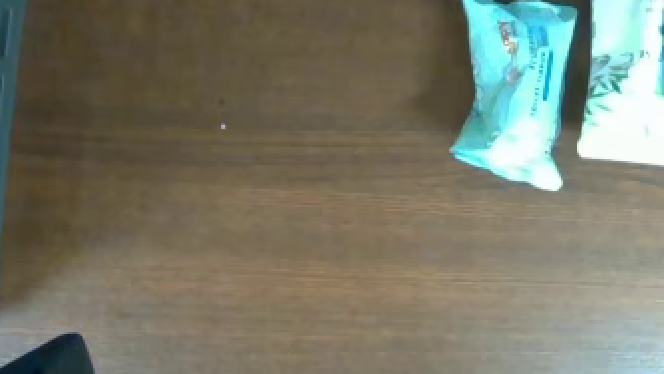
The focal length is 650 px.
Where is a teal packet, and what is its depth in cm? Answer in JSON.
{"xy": [521, 30], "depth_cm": 38.9}
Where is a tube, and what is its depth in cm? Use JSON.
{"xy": [627, 136], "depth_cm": 40.2}
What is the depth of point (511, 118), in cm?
38.2
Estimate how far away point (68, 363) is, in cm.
8.8
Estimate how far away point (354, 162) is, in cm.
42.0
